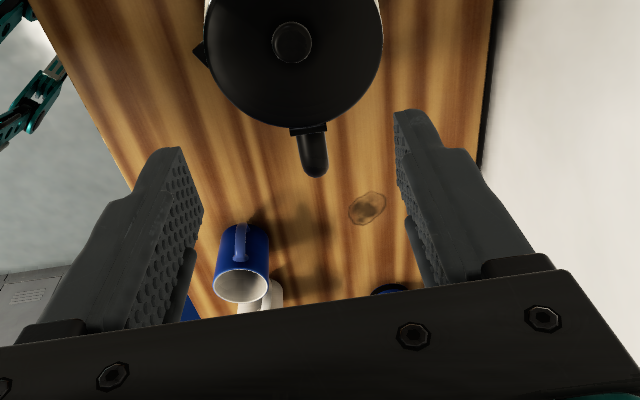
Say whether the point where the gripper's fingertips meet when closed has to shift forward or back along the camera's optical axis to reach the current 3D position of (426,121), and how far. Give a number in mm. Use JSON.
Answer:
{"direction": "back", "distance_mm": 20}

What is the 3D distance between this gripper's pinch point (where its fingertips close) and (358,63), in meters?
0.163

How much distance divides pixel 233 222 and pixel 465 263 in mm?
611

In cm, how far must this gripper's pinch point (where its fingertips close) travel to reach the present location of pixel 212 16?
16.4

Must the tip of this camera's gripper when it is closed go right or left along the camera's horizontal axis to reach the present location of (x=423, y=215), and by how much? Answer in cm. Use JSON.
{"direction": "right", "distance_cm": 3.3}

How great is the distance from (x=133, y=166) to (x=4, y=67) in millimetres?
1096

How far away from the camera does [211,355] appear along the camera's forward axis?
0.063 m

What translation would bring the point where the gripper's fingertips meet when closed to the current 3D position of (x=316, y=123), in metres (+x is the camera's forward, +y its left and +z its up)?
(0.169, -0.007, 0.044)

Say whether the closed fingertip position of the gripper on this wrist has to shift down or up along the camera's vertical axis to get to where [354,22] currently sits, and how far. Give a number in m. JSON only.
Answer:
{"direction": "up", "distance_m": 0.099}

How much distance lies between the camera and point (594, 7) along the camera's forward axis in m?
0.337

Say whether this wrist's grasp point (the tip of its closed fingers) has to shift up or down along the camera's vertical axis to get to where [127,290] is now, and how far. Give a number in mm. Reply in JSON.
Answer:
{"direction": "down", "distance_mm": 32}

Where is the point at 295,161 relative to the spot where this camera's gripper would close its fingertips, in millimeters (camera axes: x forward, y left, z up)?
(455, 25, 41)

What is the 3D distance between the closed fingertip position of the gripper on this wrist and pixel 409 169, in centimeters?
5.0

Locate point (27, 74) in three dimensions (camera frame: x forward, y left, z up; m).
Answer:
(1.360, 0.912, 0.391)

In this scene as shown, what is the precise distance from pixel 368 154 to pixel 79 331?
0.544m

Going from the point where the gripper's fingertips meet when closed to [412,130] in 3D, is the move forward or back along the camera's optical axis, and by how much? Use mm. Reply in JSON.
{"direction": "back", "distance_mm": 22}

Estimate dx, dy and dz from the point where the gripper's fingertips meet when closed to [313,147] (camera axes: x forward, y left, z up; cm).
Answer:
(19.6, -0.4, 2.9)

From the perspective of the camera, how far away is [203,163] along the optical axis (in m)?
0.599

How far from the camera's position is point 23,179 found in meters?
1.609

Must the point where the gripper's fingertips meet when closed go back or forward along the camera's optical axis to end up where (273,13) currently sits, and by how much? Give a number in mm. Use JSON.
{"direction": "forward", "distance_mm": 114}
